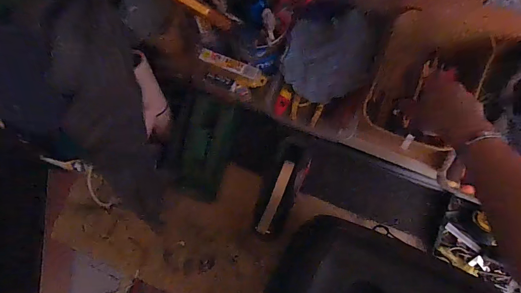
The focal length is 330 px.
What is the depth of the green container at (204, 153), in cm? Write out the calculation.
Edge pixels: (222, 101), (197, 196)
Real size: about 19.1 cm
Apparent size = sqrt((222 - 197)^2 + (196 - 101)^2) = 98 px
Depth = focal length * real size / apparent size = 330 * 19.1 / 98 = 64.3 cm
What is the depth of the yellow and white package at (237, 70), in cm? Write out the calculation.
Edge pixels: (199, 54), (266, 82)
Real size: about 12.0 cm
Apparent size = sqrt((266 - 199)^2 + (82 - 54)^2) = 73 px
Depth = focal length * real size / apparent size = 330 * 12.0 / 73 = 54.2 cm
